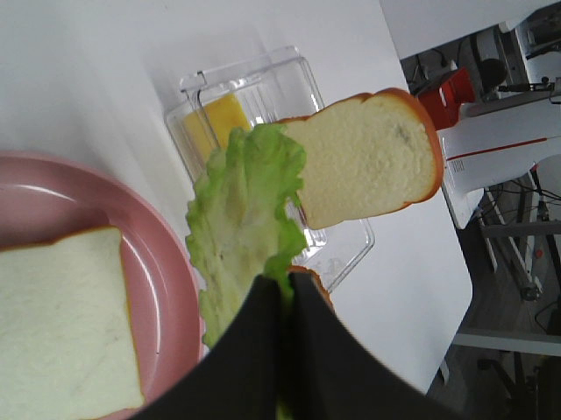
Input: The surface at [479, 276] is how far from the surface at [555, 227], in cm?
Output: 54.3 cm
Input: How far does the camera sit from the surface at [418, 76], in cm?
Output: 228.8 cm
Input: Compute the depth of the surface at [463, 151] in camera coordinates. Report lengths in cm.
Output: 171.2 cm
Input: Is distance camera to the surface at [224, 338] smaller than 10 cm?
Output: yes
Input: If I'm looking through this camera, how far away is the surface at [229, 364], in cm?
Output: 7.5 cm
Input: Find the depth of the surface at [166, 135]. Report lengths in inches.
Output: 12.6 in
